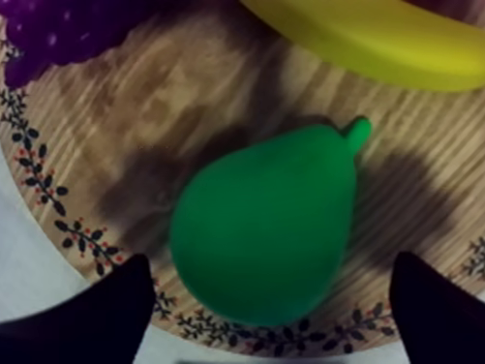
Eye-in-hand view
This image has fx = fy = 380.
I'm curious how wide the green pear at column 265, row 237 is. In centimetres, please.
The green pear at column 265, row 237 has a width of 6.1 cm.
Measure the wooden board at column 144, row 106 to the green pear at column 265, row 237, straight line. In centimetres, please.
The direct distance between the wooden board at column 144, row 106 and the green pear at column 265, row 237 works out to 8.5 cm.
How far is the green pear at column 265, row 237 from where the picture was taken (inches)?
Measured from the camera, the green pear at column 265, row 237 is 4.6 in away.
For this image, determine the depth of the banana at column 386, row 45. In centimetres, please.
The banana at column 386, row 45 lies at roughly 11.3 cm from the camera.
